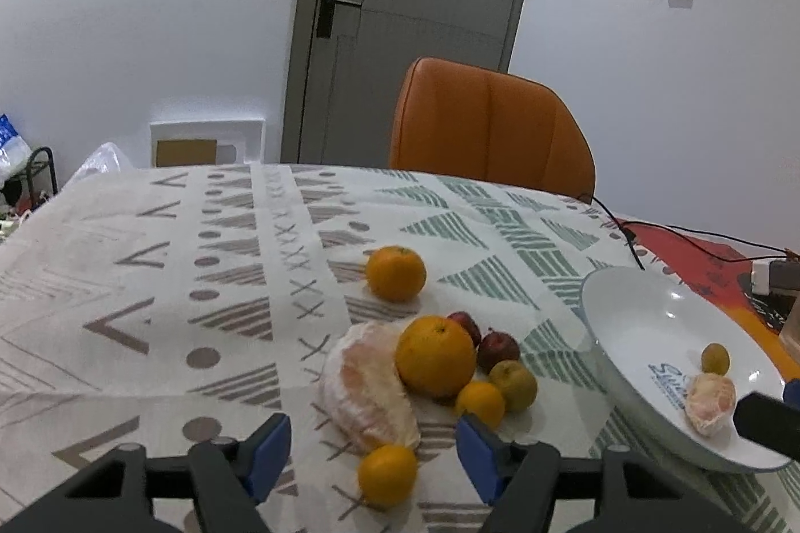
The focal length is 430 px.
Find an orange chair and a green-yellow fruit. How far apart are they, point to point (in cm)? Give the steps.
Orange chair: at (489, 123), depth ≈ 75.6 cm
Green-yellow fruit: at (514, 385), depth ≈ 20.4 cm
Difference across the image ≈ 45.2 cm
Depth difference = 75.6 − 20.4 = 55.2 cm
Distance = √(difference across the image² + depth difference²) = √(45.2² + 55.2²) = 71.3 cm
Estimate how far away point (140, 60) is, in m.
1.182
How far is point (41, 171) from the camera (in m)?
1.255
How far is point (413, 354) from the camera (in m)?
0.206
